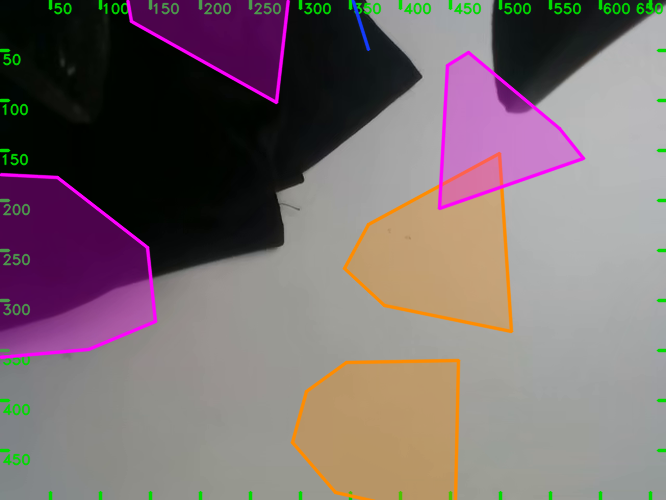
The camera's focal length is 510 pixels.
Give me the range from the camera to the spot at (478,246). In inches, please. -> 9.7 in
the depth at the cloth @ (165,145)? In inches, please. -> 8.7 in
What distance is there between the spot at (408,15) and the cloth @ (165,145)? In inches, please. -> 5.6 in
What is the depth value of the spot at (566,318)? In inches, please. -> 9.7 in
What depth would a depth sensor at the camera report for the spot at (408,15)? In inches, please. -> 10.4 in
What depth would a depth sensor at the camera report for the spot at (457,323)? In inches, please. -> 9.4 in
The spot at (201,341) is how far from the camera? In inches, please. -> 8.8 in
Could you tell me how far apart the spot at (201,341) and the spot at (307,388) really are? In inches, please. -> 2.0 in
